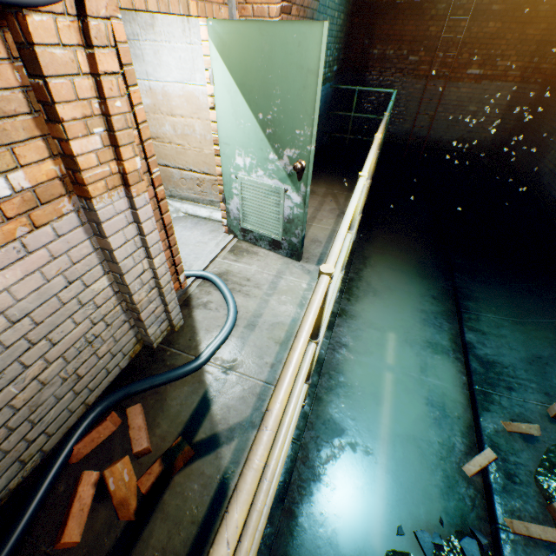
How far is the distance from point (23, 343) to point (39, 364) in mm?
180

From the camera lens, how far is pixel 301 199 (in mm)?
2820

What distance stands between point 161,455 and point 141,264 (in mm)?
1234

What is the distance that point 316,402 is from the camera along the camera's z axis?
3.06 metres

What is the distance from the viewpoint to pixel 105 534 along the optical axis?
149cm

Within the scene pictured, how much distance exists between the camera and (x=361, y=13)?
6648mm

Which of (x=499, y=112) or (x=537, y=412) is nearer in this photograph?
(x=537, y=412)

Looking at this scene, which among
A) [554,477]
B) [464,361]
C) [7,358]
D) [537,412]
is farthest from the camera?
[464,361]

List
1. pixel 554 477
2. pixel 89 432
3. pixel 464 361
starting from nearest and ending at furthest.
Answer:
pixel 89 432
pixel 554 477
pixel 464 361

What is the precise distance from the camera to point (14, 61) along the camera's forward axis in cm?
108

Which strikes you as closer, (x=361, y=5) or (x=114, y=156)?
(x=114, y=156)

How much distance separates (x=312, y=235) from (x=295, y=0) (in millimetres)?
2640

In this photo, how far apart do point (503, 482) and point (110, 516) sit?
121 inches

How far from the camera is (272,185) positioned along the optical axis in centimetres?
287

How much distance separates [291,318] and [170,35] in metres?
3.08

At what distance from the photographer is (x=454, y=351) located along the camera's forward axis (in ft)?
11.9

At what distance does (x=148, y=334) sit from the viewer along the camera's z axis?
7.39 ft

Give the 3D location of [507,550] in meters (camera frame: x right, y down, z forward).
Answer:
(1.75, 2.08, 2.12)

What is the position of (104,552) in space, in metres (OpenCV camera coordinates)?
(-0.90, 1.42, 1.44)

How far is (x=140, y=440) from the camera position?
1751 millimetres

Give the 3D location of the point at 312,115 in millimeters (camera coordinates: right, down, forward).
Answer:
(285, -1354, 2311)

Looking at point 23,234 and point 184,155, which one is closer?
point 23,234

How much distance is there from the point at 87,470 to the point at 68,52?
2.13 m
